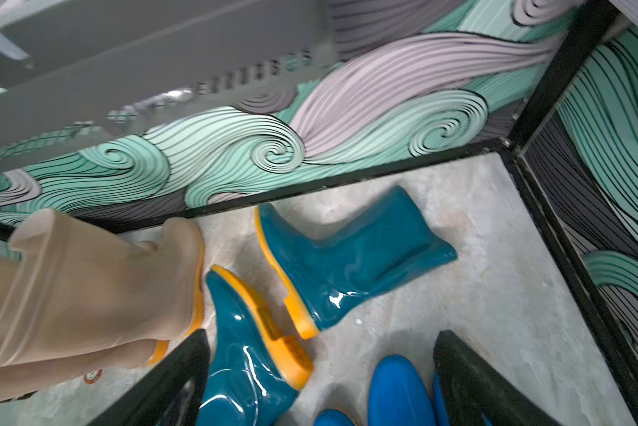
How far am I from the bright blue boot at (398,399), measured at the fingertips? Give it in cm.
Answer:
About 31.5 centimetres straight-line.
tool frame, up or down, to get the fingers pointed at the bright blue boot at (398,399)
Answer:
Go down.
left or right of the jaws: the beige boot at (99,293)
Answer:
Should be left.
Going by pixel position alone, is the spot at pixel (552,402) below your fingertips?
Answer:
Yes.
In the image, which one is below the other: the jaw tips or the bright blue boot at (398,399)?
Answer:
The bright blue boot at (398,399) appears below the jaw tips in the image.
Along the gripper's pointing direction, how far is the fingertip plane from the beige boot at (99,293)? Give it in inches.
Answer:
Close to 6.3 inches.
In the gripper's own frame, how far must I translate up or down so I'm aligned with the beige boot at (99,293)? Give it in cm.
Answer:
Shift 13.9 centimetres down.
